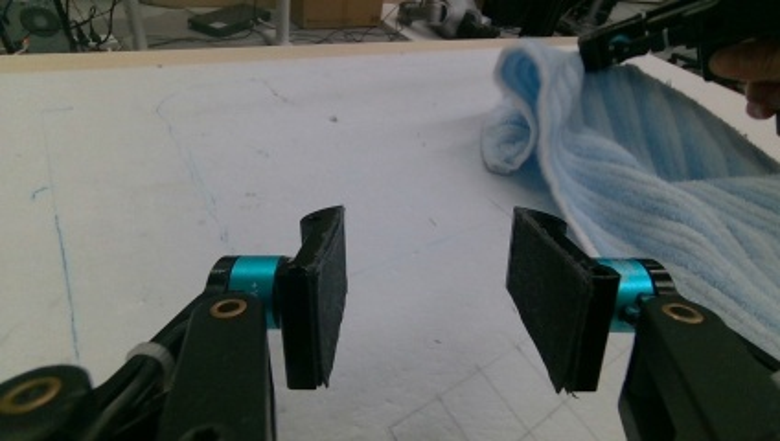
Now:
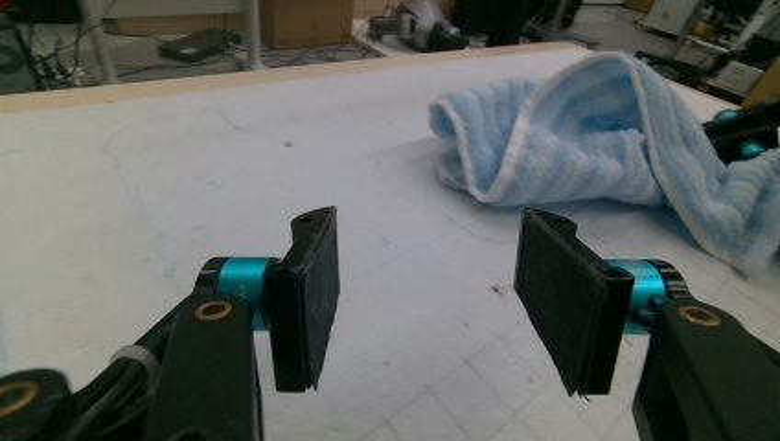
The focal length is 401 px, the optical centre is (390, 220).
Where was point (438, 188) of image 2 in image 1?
[484, 172]
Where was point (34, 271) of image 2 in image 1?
[95, 224]
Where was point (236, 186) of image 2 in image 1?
[285, 157]
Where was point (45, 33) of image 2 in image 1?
[81, 0]
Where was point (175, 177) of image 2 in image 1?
[225, 143]
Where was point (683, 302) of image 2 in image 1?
on the gripper
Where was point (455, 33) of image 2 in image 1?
[486, 23]
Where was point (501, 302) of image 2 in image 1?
hidden
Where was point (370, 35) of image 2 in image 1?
[399, 20]
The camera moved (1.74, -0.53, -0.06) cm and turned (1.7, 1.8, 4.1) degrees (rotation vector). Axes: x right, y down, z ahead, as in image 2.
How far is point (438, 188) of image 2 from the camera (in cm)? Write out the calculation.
Match in image 1: (484, 172)
Lens distortion: small
Without the rotation = (484, 172) rotated by (-1.7, -1.8, -4.1) degrees = (467, 178)
Shift in x = 467 - 438 = 29 px
Pixels from centre = 467 - 390 = 77 px
Depth = (focal length * move right - pixels from centre * move ahead) / shift = (401 * 1.74 - 77 * (-0.06)) / 29 = (697.74 - (-4.62)) / 29 = 702.36 / 29 = 24.2 cm
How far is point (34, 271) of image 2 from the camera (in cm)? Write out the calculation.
Match in image 1: (95, 224)
Lens distortion: small
Without the rotation = (95, 224) rotated by (-1.7, -1.8, -4.1) degrees = (76, 258)
Shift in x = 76 - 34 = 42 px
Pixels from centre = 76 - 390 = -314 px
Depth = (focal length * move right - pixels from centre * move ahead) / shift = (401 * 1.74 - (-314) * (-0.06)) / 42 = (697.74 - 18.84) / 42 = 678.9 / 42 = 16.2 cm
